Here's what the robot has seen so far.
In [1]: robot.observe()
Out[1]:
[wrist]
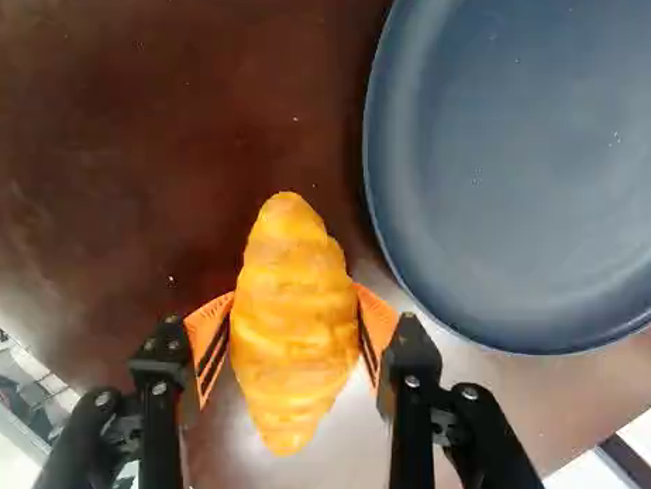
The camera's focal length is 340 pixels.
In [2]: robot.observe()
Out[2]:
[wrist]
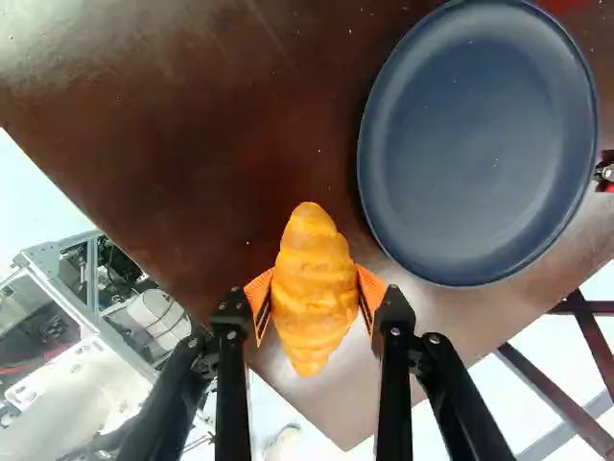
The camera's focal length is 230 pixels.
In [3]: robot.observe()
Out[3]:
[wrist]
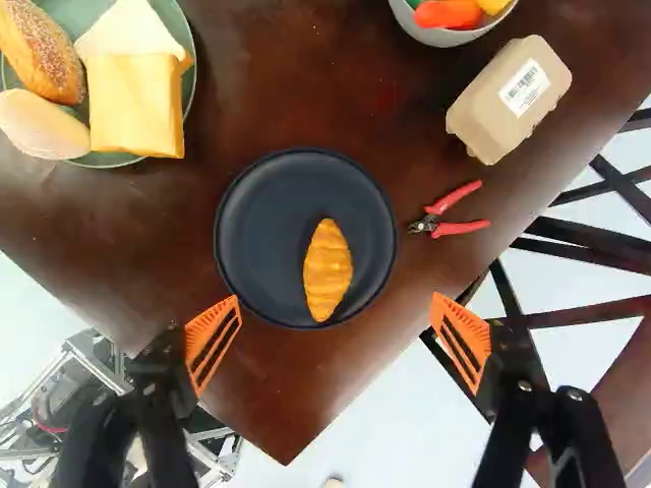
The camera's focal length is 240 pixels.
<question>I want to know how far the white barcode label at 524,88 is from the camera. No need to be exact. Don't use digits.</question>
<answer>eleven inches</answer>
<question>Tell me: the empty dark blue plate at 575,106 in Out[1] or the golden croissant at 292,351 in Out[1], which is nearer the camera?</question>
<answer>the golden croissant</answer>
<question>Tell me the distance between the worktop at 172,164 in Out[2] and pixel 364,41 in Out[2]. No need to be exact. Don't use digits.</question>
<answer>seven inches</answer>
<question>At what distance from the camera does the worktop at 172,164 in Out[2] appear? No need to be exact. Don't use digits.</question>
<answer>seven inches</answer>
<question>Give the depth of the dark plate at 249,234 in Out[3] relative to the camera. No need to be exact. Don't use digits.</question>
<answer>fourteen inches</answer>
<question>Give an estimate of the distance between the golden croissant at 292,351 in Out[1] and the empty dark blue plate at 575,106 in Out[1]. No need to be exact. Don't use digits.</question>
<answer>eight inches</answer>
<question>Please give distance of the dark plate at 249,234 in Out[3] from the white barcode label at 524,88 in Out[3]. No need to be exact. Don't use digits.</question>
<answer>sixteen inches</answer>
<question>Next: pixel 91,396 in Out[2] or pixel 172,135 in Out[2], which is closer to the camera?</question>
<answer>pixel 172,135 in Out[2]</answer>
